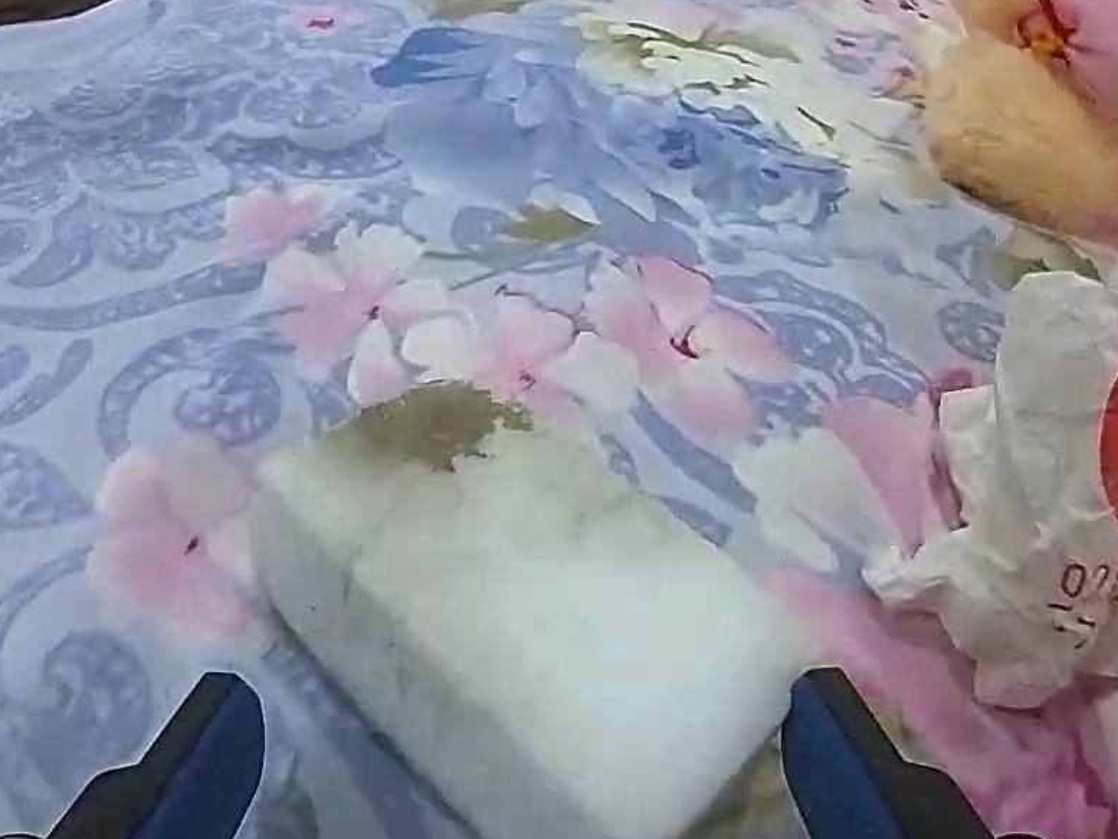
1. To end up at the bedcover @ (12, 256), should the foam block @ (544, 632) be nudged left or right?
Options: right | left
left
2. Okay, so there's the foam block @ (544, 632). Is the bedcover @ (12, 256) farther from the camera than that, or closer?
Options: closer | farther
farther
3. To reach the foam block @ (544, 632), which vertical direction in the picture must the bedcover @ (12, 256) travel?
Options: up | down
down
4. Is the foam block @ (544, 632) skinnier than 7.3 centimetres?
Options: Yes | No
Yes
